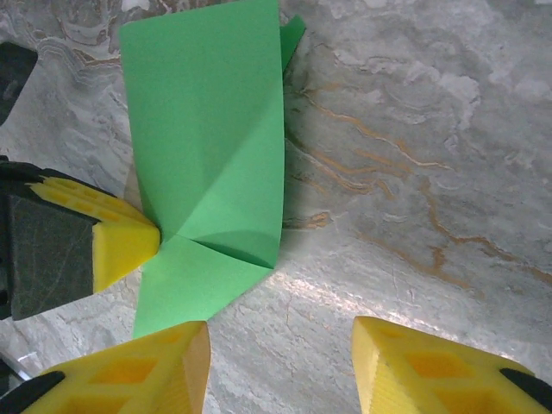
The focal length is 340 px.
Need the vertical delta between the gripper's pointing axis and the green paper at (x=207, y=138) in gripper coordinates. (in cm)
up 3.5 cm
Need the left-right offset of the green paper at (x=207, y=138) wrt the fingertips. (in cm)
left 3.3 cm
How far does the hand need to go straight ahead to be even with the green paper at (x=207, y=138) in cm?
8.4 cm
